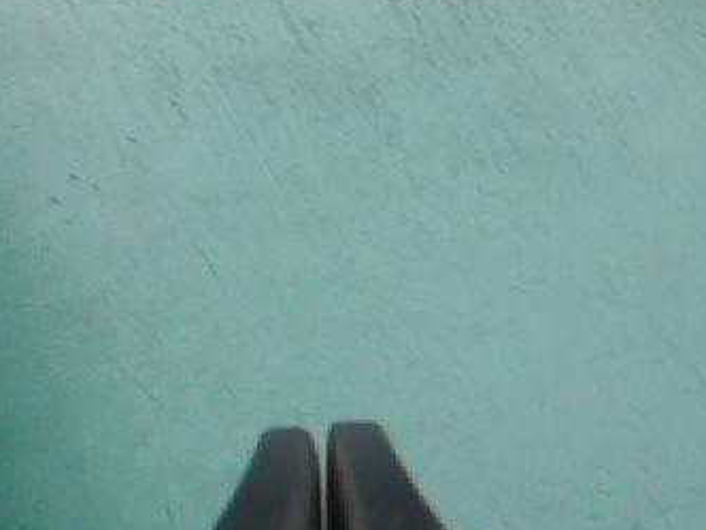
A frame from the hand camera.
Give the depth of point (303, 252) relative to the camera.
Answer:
Point (303, 252) is at a depth of 40.0 cm.
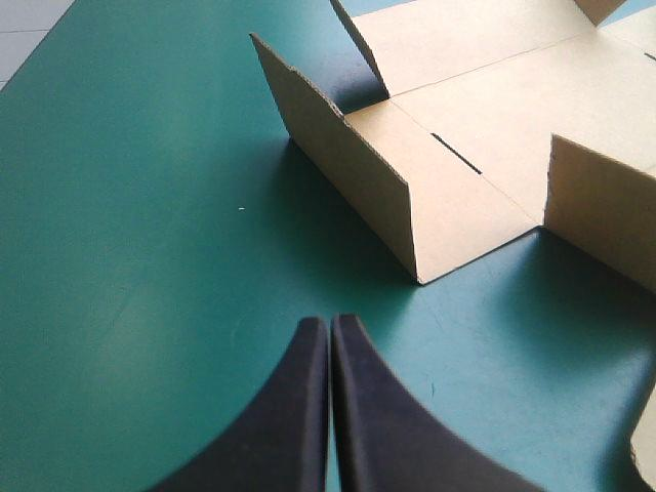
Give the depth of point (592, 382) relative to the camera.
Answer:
Point (592, 382) is at a depth of 27.5 cm.
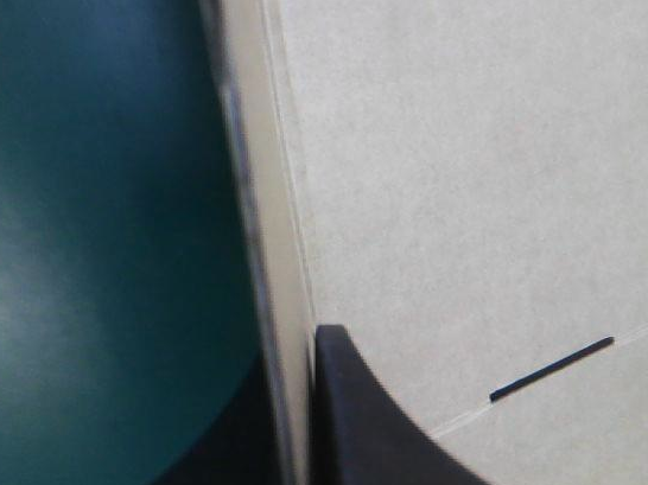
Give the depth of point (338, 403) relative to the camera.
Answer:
Point (338, 403) is at a depth of 8.7 cm.
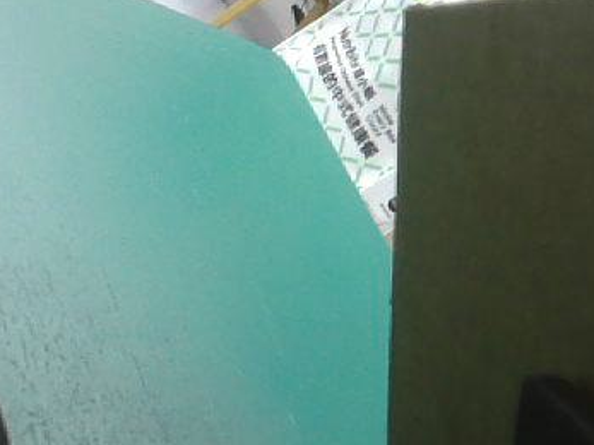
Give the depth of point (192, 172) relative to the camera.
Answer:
Point (192, 172) is at a depth of 66.2 cm.
